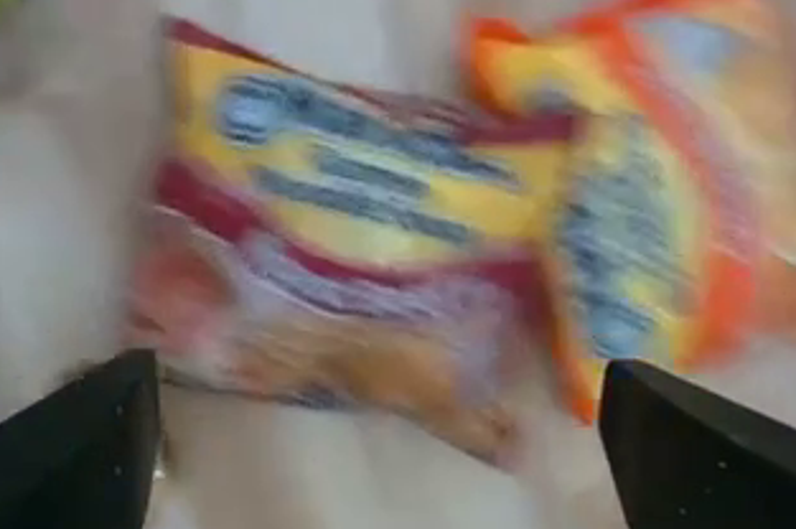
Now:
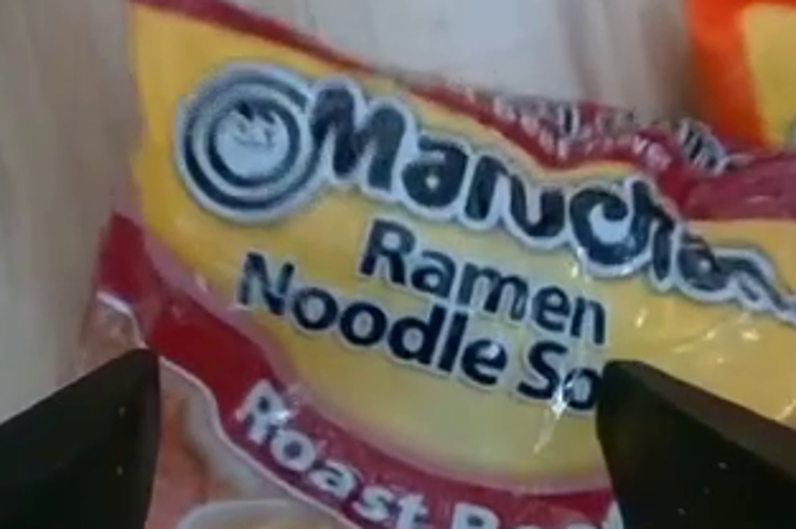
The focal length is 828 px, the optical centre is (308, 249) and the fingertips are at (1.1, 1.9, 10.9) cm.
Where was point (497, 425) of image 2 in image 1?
[382, 241]
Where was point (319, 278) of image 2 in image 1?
[291, 175]
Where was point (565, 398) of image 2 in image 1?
[413, 225]
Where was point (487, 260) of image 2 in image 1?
[371, 162]
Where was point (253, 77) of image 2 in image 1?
[249, 79]
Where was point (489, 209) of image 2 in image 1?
[373, 140]
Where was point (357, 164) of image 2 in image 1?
[307, 119]
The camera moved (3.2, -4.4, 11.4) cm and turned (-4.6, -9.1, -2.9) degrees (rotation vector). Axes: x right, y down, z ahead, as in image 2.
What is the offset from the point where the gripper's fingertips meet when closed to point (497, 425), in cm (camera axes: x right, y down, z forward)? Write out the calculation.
In image 1: (382, 241)
Lens distortion: small
Without the rotation = (382, 241) rotated by (4.6, 9.1, 2.9) degrees = (520, 180)
Shift in y = 180 − 425 = -245 px
Pixels from centre = 180 − 249 = -69 px
Depth = (focal length × move down − pixels from centre × move ahead) / shift = (828 × (-4.4) − (-69) × 11.4) / (-245) = (-3643.2 − (-786.6)) / (-245) = -2856.6 / (-245) = 11.7 cm
Right of the camera = (x − centre x) × depth / focal length = (497 − 308) × 11.7 / 828 = 2.7 cm
Down from the camera = (y − centre y) × depth / focal length = (425 − 249) × 11.7 / 828 = 2.5 cm
Offset = (right, down, depth) − fingertips = (2.7, 2.5, 11.7) − (1.1, 1.9, 10.9) = (1.6, 0.6, 0.8) cm
Between the fingers? yes
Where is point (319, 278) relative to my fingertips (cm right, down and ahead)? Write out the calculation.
In image 1: (291, 175)
Lens distortion: small
Without the rotation = (291, 175) rotated by (4.6, 9.1, 2.9) degrees = (429, 109)
Shift in y = 109 − 278 = -169 px
Pixels from centre = 109 − 249 = -140 px
Depth = (focal length × move down − pixels from centre × move ahead) / shift = (828 × (-4.4) − (-140) × 11.4) / (-169) = (-3643.2 − (-1596)) / (-169) = -2047.2 / (-169) = 12.1 cm
Right of the camera = (x − centre x) × depth / focal length = (319 − 308) × 12.1 / 828 = 0.2 cm
Down from the camera = (y − centre y) × depth / focal length = (278 − 249) × 12.1 / 828 = 0.4 cm
Offset = (right, down, depth) − fingertips = (0.2, 0.4, 12.1) − (1.1, 1.9, 10.9) = (-0.9, -1.5, 1.2) cm
Between the fingers? no
